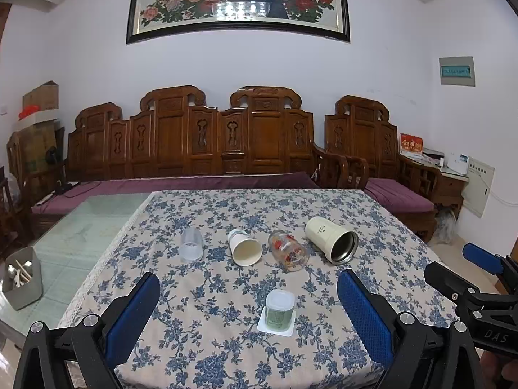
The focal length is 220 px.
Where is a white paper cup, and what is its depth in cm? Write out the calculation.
Pixel: (245, 247)
Endpoints: (240, 229), (250, 265)
Span in pixels = √((250 - 240)² + (265 - 229)²) = 37 px
Actual span ≈ 9.0 cm
Distance = focal length × actual span / span in pixels = 220 × 9.0 / 37 = 53.5 cm
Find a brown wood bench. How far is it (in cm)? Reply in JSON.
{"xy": [192, 138], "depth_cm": 152.1}
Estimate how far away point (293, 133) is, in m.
1.535
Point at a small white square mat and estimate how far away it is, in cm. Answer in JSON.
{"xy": [263, 327], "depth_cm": 35.3}
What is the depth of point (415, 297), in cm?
37.2
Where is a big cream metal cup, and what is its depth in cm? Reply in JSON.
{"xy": [331, 239], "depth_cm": 48.0}
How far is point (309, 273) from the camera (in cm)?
48.1
